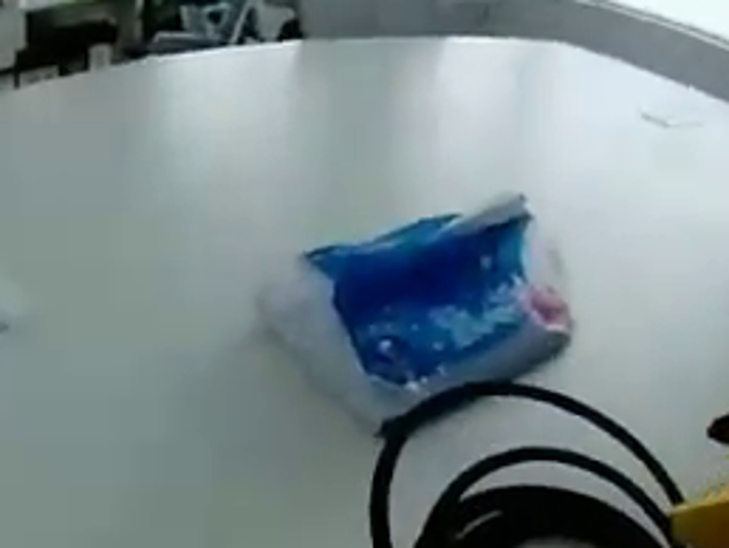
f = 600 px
Operator: Of point [566, 7] and point [168, 360], which lies nearer to the camera? Answer in JSON.
Robot: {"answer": "point [168, 360]"}
Operator: Next, the distance between point [566, 7] and point [199, 159]. I need it in centimetres. Roughly is fine. Answer in JSON.
Robot: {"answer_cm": 198}
Operator: What depth does the camera see point [69, 275] at? I need it in centimetres. Roughly is fine. Answer in JSON.
Robot: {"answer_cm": 31}
